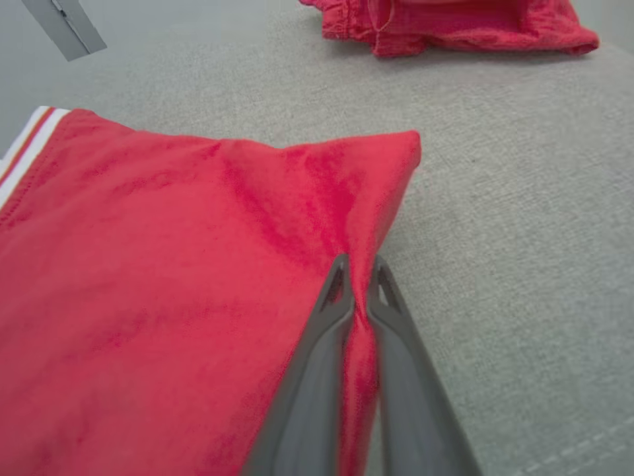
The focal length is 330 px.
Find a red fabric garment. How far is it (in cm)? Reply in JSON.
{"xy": [472, 25], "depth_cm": 17.8}
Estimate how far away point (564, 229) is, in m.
0.114
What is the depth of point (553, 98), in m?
0.155
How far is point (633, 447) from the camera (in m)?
0.077
